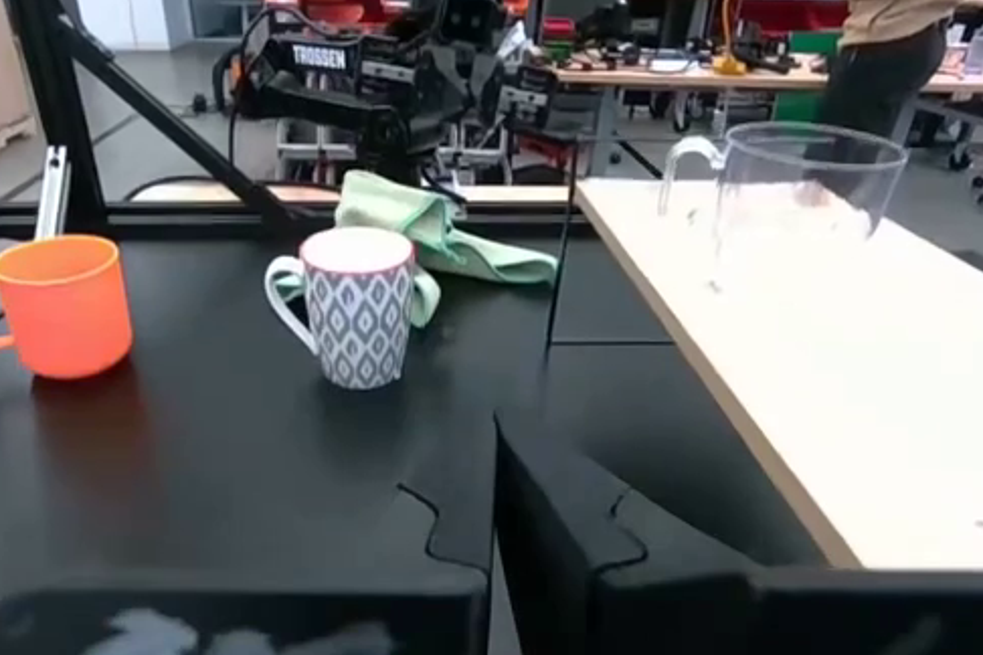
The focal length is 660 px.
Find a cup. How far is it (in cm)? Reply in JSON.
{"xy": [352, 267], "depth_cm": 45.7}
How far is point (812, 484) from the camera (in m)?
0.221
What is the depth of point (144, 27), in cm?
516.1
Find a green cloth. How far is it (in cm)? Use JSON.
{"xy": [385, 205], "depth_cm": 64.2}
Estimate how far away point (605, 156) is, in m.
3.272
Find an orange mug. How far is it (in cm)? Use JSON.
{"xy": [65, 326], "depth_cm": 47.7}
